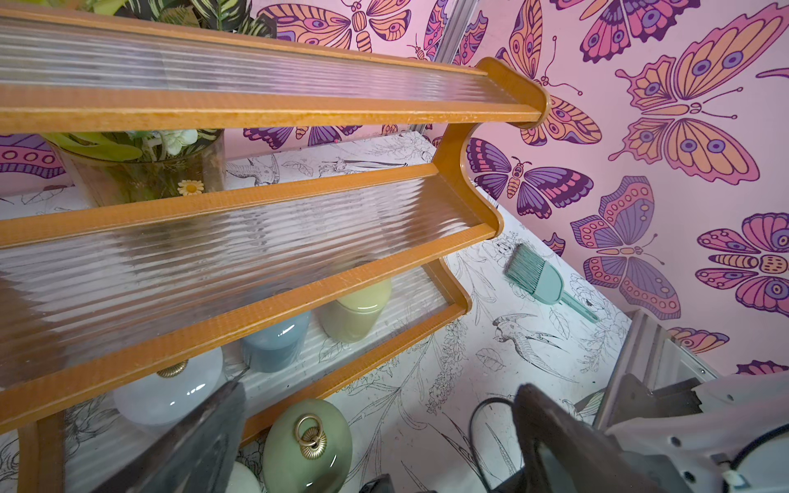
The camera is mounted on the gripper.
Measured at the fingertips, my distance to the sage green canister @ x=308, y=450 is 18 centimetres.
